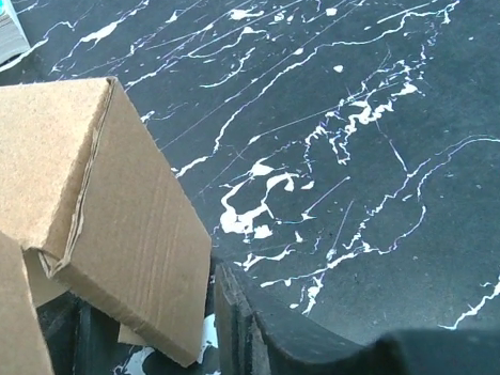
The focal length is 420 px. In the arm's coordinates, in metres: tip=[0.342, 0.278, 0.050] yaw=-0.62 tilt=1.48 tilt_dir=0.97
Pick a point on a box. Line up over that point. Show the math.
Box: at (56, 162)
Going straight down, the gripper lands at: (165, 272)
Error right in the image: about -0.005 m
Error up in the image: about -0.005 m (as if seen from straight overhead; perspective puts the point's pixel above the landing spot)
Image right, in the arm's axes = (cos(yaw), sin(yaw)) = (cos(-0.62), sin(-0.62)) = (0.814, -0.581)
Image up, in the arm's axes = (-sin(yaw), cos(yaw)) = (0.581, 0.814)
Move = error right * image right + error up * image up = -0.005 * (0.814, -0.581) + (-0.005) * (0.581, 0.814) = (-0.007, -0.001) m
Target = tip + move = (0.342, 0.278) + (-0.007, -0.001) = (0.335, 0.277) m
Distance to move = sqrt((-0.007)^2 + (-0.001)^2) = 0.007 m
Lined up before moving (within 0.02 m)? 0.007 < 0.02, so yes
